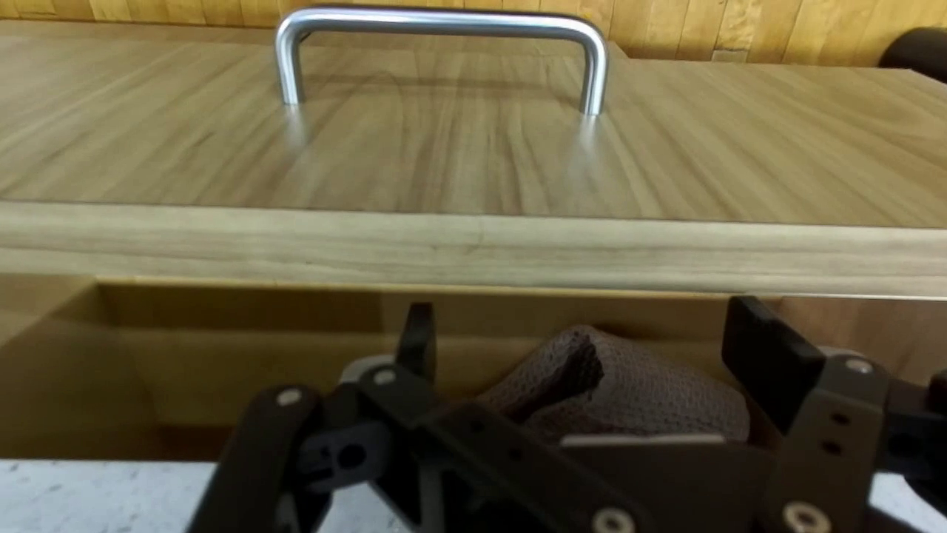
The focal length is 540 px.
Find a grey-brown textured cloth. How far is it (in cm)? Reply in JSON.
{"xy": [590, 386], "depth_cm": 28.6}
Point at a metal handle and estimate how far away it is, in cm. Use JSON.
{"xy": [416, 24], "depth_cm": 16.5}
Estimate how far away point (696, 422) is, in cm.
28.0
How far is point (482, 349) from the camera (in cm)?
30.1
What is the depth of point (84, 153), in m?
0.141
